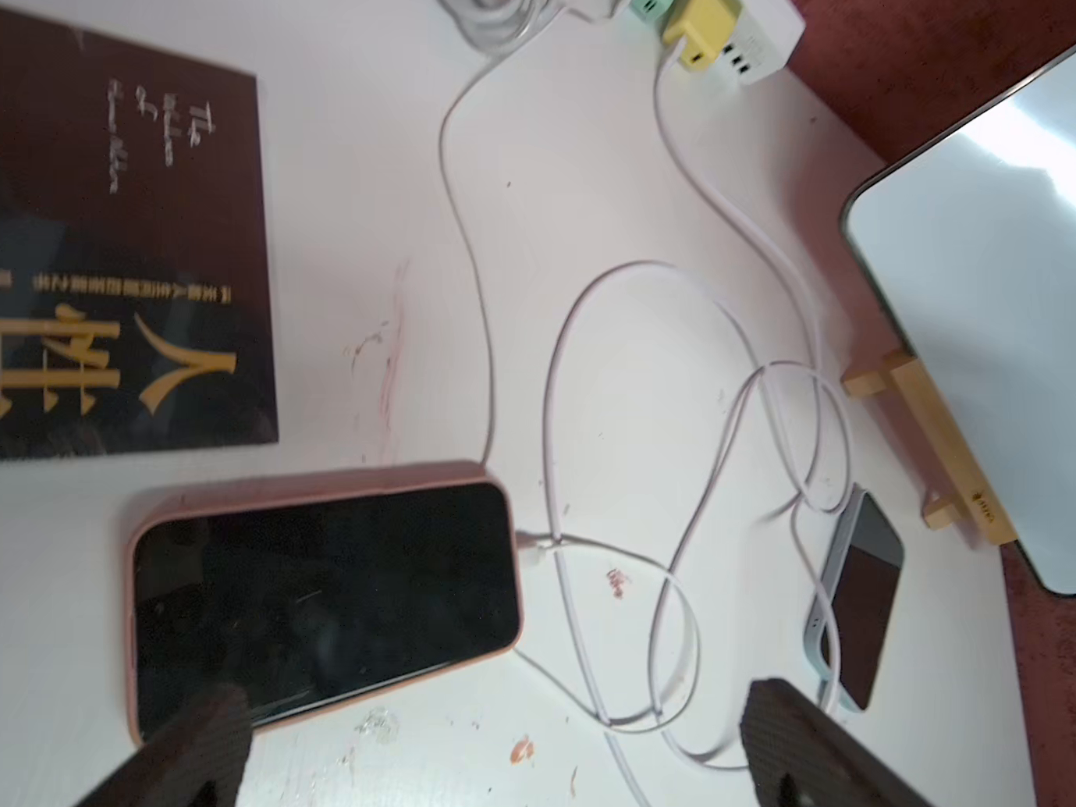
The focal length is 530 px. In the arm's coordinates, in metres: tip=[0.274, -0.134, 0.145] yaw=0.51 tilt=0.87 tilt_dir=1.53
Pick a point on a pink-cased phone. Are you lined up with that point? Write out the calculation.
Pink-cased phone: at (321, 594)
Where the gripper would land if lowered vertically: (319, 622)
Error right in the picture ≈ 0.000 m
Error up in the picture ≈ 0.010 m
Picture right, in the arm's axes = (cos(yaw), sin(yaw)) = (cos(0.51), sin(0.51)) = (0.873, 0.488)
Picture up, in the arm's axes = (-sin(yaw), cos(yaw)) = (-0.488, 0.873)
Move = error right × picture right + error up × picture up = 0.000 × (0.873, 0.488) + 0.010 × (-0.488, 0.873) = (-0.005, 0.009) m
Target = tip + move = (0.274, -0.134) + (-0.005, 0.009) = (0.269, -0.125) m
Distance to move = √((-0.005)² + 0.009²) = 0.010 m
Lined up (within 0.02 m)? 0.010 < 0.02, so yes
